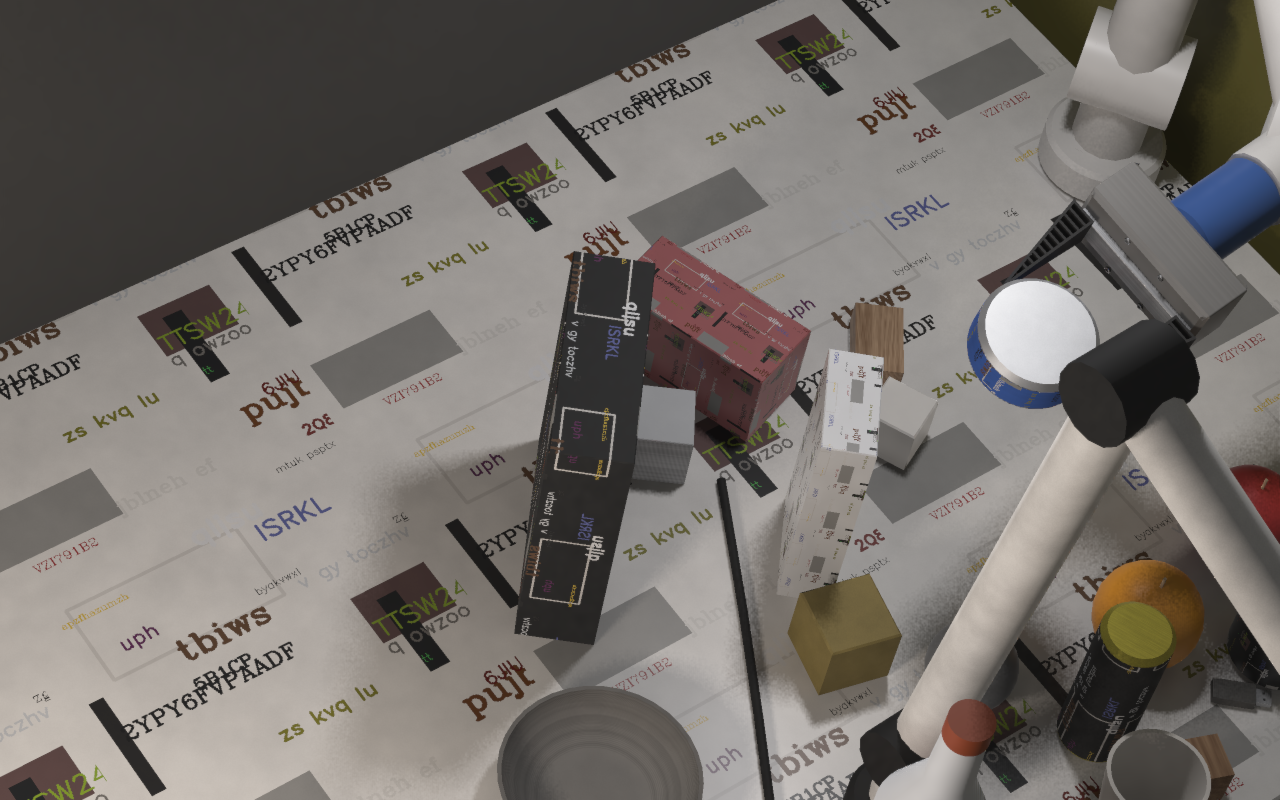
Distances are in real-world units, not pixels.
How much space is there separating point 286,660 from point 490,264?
39.5cm

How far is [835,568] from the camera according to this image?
2296 millimetres

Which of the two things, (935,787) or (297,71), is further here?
(297,71)

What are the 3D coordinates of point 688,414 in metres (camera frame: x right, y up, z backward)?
(0.035, -0.011, -2.355)

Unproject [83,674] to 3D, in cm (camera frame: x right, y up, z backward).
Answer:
(-38.2, -18.8, -221.2)

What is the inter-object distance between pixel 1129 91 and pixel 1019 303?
1.361ft

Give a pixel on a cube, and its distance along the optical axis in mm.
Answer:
[903, 422], 2387 mm

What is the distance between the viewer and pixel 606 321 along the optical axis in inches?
85.74

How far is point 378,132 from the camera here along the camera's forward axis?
8.113 feet

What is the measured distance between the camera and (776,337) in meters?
2.379

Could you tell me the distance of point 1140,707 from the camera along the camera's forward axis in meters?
2.224

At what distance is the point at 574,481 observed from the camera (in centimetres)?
212.9

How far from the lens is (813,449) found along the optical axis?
223.4 centimetres

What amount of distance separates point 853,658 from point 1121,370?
0.555m

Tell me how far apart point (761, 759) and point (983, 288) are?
1.592 ft

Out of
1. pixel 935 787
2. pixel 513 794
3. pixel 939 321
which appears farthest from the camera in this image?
pixel 939 321

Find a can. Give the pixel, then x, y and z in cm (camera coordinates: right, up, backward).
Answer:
(1116, 679), at (32.4, -19.0, -219.3)

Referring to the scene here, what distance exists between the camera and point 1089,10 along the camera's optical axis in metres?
2.705

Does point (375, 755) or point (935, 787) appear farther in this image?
point (375, 755)
